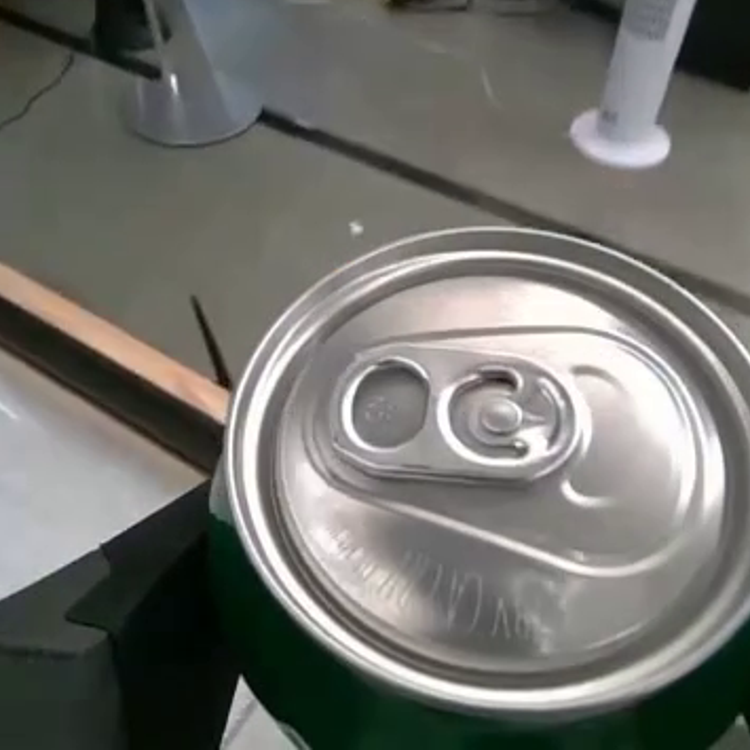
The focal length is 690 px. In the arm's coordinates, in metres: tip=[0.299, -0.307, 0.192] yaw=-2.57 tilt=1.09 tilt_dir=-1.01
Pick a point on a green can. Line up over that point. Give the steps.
Green can: pixel (503, 520)
Where the gripper would land: (476, 486)
Offset right in the image: about -0.002 m
Offset up in the image: about -0.024 m
Image right, in the arm's axes = (cos(yaw), sin(yaw)) = (cos(-2.57), sin(-2.57)) = (-0.841, -0.541)
Image up, in the arm's axes = (-sin(yaw), cos(yaw)) = (0.541, -0.841)
Move = offset right * image right + offset up * image up = -0.002 * (-0.841, -0.541) + (-0.024) * (0.541, -0.841) = (-0.011, 0.021) m
Goal = tip + move = (0.299, -0.307) + (-0.011, 0.021) = (0.288, -0.286) m
Distance to move = sqrt((-0.011)^2 + 0.021^2) = 0.024 m
Lined up to begin with (within 0.02 m)? 0.024 >= 0.02, so no
